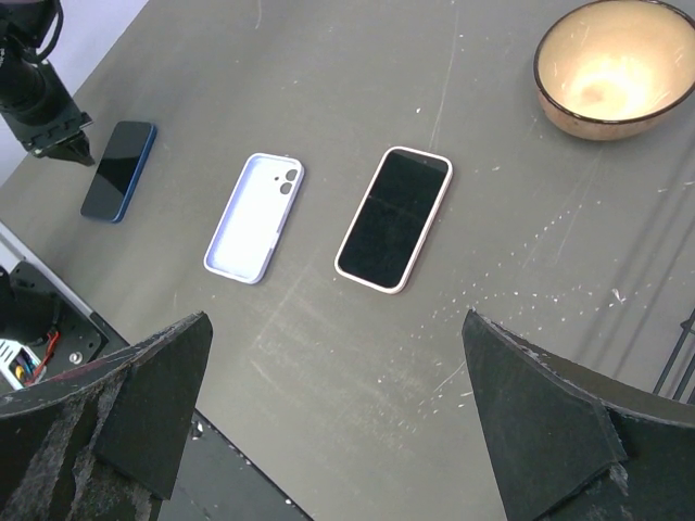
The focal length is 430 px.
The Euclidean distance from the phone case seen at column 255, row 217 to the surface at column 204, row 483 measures 28 centimetres.
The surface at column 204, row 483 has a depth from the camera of 41 centimetres.
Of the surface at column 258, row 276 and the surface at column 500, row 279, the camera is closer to the surface at column 500, row 279.
